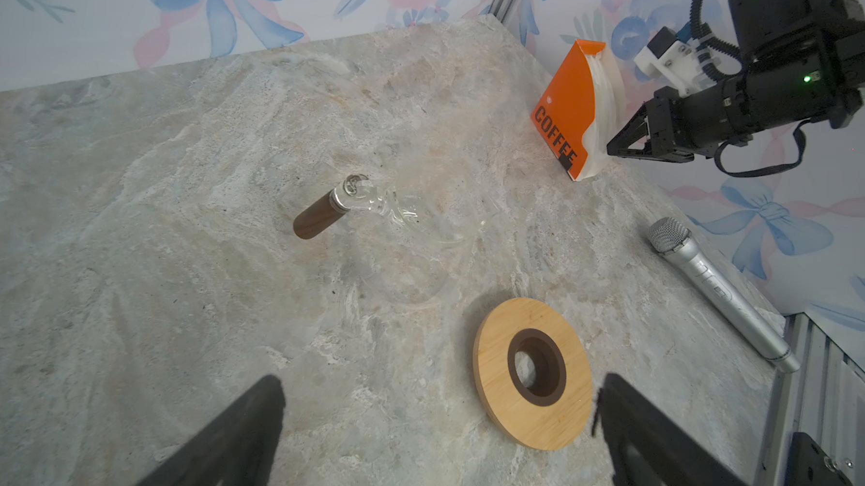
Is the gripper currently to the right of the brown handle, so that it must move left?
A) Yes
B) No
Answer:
A) Yes
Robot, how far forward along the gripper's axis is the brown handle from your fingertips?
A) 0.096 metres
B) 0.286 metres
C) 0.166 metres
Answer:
C) 0.166 metres
